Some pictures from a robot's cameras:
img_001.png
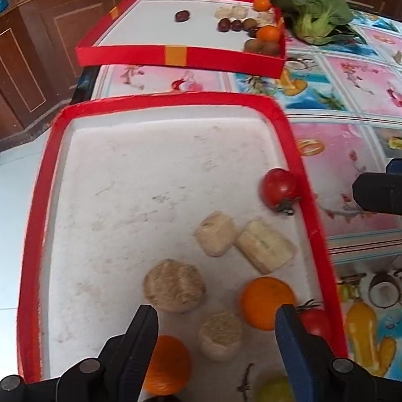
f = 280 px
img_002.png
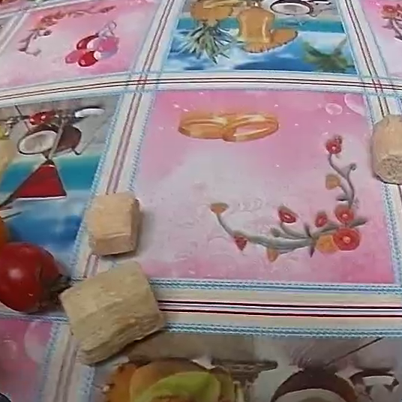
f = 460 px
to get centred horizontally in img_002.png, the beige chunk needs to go right.
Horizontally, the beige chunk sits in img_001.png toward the right.
